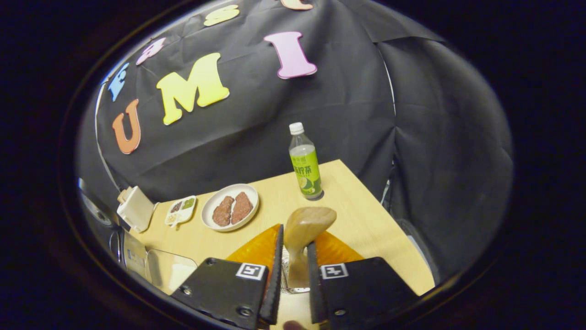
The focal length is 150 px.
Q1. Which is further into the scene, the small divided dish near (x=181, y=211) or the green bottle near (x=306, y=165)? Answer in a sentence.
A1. In terms of distance to the camera, between the small divided dish near (x=181, y=211) and the green bottle near (x=306, y=165) the larger belongs to the small divided dish.

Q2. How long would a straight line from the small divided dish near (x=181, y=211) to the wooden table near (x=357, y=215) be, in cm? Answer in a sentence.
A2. The straight-line distance between the small divided dish near (x=181, y=211) and the wooden table near (x=357, y=215) is 60.8cm.

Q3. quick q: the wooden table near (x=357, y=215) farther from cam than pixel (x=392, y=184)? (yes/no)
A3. No

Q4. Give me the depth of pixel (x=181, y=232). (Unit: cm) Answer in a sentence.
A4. Relative to the camera, pixel (x=181, y=232) sits at a depth of 34.8cm.

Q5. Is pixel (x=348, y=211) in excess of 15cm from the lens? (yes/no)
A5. Yes

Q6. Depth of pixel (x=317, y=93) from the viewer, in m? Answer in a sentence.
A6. Pixel (x=317, y=93) has a depth from the camera of 0.557m.

